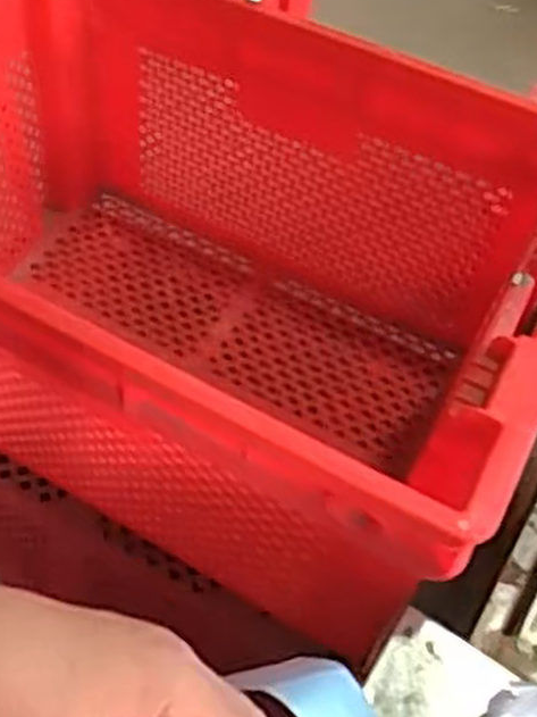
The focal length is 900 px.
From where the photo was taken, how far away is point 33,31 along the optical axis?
915mm

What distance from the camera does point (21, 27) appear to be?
89.7 cm

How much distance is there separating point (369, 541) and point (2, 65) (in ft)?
1.953

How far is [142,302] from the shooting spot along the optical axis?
104.6 centimetres

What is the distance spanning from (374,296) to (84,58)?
431 mm

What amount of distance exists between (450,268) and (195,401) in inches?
19.00

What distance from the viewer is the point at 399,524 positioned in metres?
0.572

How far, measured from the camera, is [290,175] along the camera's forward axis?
0.989 m

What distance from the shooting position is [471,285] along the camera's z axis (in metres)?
0.973

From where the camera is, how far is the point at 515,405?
0.600m

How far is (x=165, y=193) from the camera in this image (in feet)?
3.621

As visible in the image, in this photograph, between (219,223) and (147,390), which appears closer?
(147,390)

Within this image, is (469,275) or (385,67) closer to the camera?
(385,67)

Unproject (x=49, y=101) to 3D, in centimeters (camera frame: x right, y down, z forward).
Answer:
(-25.3, -29.6, 99.9)

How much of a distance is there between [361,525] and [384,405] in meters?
0.396

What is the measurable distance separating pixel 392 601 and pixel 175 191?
1.979 ft

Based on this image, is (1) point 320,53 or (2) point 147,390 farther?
(1) point 320,53

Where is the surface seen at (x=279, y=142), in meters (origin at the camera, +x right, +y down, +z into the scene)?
(0.013, -0.235, 0.961)

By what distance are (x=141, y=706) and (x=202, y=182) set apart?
821 millimetres

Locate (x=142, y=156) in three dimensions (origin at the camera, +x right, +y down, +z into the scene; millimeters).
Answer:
(-155, -249, 1079)

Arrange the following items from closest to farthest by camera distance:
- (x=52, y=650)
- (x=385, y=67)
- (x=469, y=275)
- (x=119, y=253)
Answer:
(x=52, y=650)
(x=385, y=67)
(x=469, y=275)
(x=119, y=253)

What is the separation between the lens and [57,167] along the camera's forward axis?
1.064 m

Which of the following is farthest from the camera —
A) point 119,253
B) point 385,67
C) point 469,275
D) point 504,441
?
point 119,253
